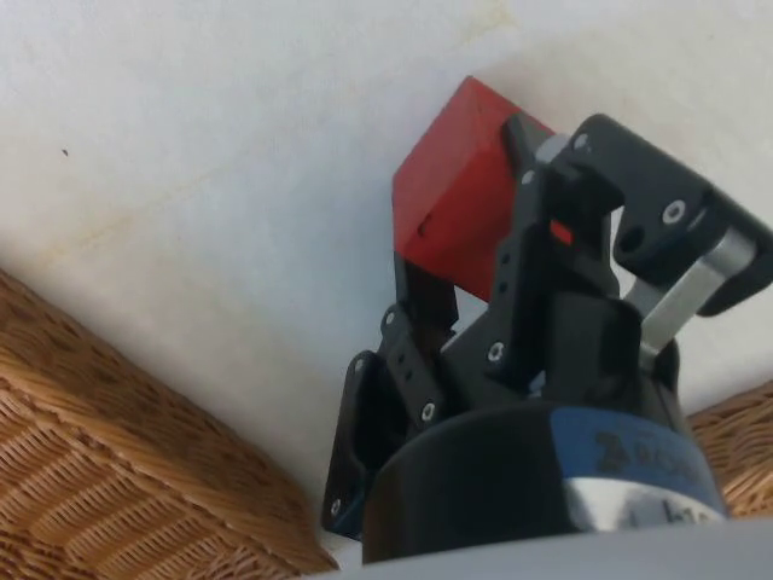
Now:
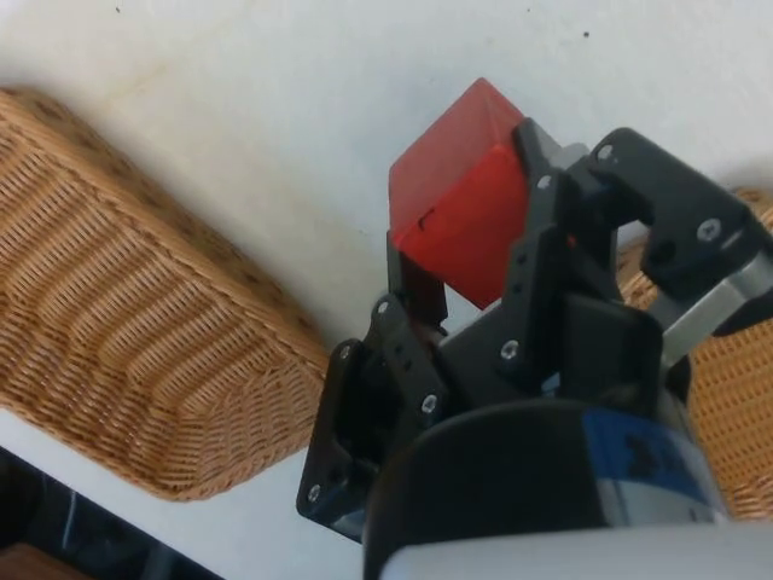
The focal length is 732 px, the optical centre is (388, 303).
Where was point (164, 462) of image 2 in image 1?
out of view
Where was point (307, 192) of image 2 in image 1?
[306, 358]
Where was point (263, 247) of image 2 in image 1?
[246, 415]
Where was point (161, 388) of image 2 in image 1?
[108, 566]
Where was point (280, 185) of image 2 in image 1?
[273, 350]
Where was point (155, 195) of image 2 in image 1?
[109, 366]
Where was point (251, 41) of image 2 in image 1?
[247, 194]
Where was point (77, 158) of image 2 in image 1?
[7, 360]
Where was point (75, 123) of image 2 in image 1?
[3, 286]
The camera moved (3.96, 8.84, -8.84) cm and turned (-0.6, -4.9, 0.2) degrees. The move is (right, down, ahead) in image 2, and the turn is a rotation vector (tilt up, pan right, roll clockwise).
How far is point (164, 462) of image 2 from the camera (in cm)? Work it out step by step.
In image 1: out of view, so can't triangulate
Estimated depth ≈ 54.3 cm
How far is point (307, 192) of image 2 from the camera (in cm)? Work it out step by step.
In image 1: (306, 358)
Lens distortion: small
Corrected for the turn = (306, 358) rotated by (0.6, 4.9, -0.2) degrees = (369, 350)
Disparity in y = 350 - 192 = 158 px
Pixels from centre = 350 - 303 = 47 px
Depth = (focal length * move down - pixels from centre * move ahead) / disparity = (732 * 8.84 - 47 * (-8.84)) / 158 = (6470.88 - (-415.48)) / 158 = 6886.36 / 158 = 43.6 cm
